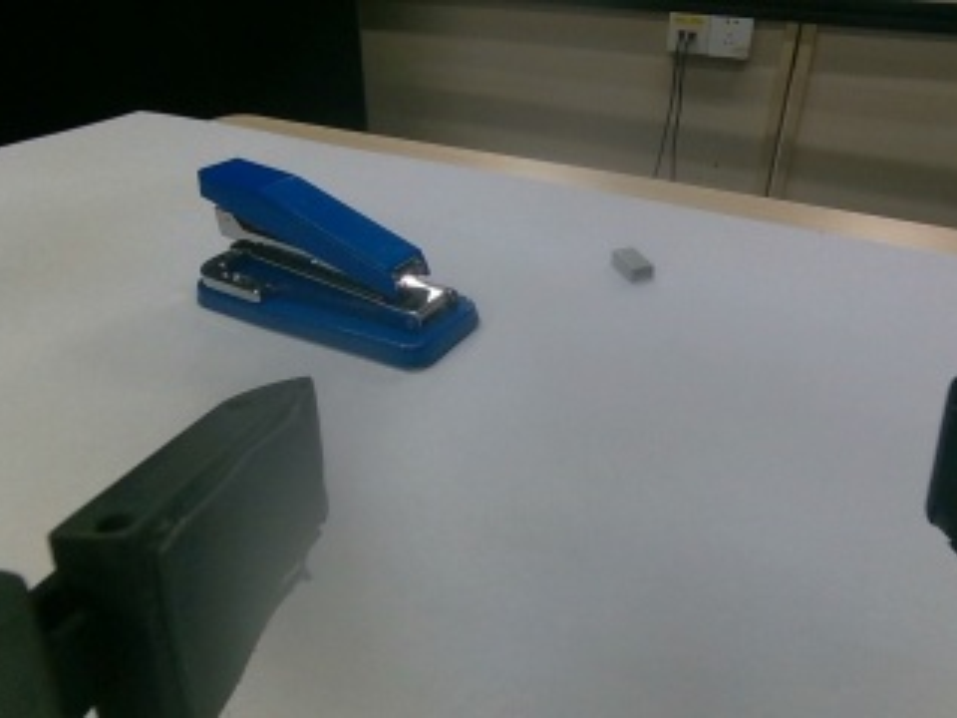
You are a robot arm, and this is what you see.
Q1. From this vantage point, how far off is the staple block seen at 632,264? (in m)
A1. around 0.331 m

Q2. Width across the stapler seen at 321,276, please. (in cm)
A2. around 5.7 cm

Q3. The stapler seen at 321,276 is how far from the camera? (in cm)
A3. around 28.1 cm

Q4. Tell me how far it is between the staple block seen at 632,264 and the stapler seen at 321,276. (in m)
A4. around 0.149 m

